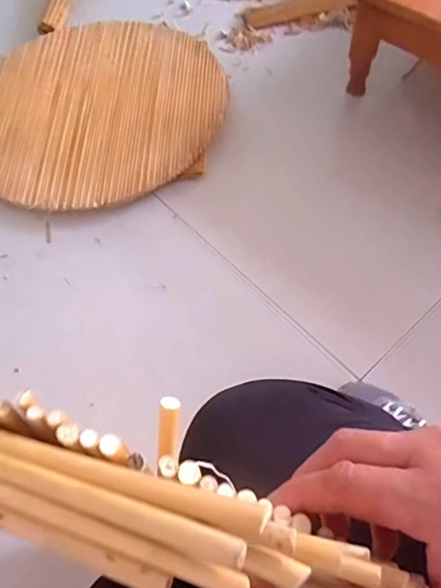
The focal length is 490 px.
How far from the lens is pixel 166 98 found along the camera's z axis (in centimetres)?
107.0

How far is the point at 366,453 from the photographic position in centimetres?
21.3

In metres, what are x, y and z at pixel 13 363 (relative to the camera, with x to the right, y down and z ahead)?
(-0.338, 0.113, 0.823)

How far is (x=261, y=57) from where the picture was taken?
45.19 inches

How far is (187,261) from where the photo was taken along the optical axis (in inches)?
34.94

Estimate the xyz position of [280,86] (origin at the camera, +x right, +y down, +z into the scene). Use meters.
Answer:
(0.138, -0.476, 1.122)

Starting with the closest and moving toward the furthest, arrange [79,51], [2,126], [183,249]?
[183,249] < [2,126] < [79,51]

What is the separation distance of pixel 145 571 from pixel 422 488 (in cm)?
10.7

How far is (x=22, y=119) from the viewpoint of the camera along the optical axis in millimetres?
1064

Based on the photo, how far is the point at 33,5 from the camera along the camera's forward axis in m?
1.24

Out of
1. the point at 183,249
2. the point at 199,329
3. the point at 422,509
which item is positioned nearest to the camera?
the point at 422,509

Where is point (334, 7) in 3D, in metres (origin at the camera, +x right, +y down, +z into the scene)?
(0.275, -0.692, 1.177)

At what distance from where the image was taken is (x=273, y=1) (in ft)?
4.04

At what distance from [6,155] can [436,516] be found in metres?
1.04

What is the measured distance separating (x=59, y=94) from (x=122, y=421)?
76.3 cm

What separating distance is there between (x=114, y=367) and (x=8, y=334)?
0.677ft

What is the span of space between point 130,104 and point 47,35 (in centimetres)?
32.6

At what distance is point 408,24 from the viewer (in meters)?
0.84

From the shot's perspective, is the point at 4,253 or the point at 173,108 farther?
the point at 173,108

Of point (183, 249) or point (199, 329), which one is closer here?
point (199, 329)

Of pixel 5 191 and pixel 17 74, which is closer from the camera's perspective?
pixel 5 191

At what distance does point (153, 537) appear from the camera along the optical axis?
0.16m

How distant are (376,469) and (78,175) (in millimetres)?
916
